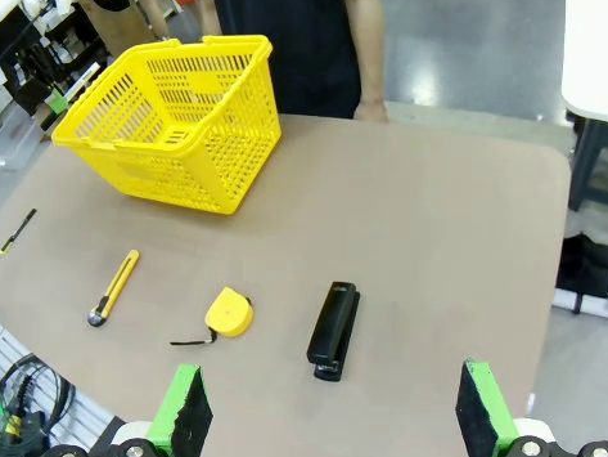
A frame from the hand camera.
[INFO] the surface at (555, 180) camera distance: 60.4 cm
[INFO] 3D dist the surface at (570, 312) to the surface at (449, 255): 105.0 cm
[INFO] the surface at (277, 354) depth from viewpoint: 57.8 cm
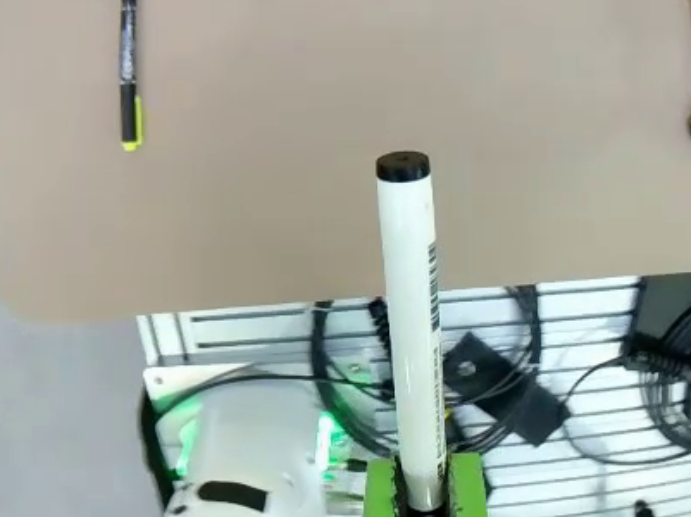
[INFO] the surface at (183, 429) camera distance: 63.0 cm
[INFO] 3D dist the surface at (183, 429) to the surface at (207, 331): 11.2 cm
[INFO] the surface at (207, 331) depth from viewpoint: 62.0 cm
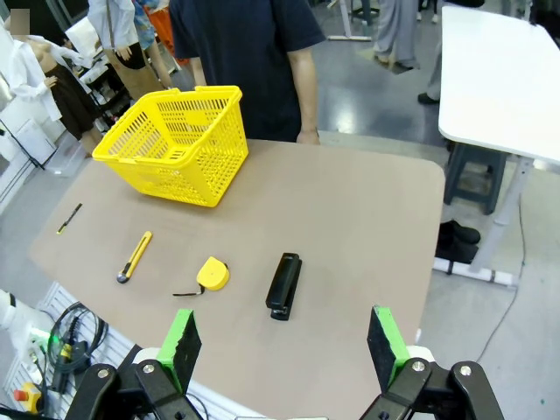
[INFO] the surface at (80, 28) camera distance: 250.4 cm
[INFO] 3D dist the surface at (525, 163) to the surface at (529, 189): 107.7 cm
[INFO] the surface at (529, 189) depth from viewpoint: 149.1 cm
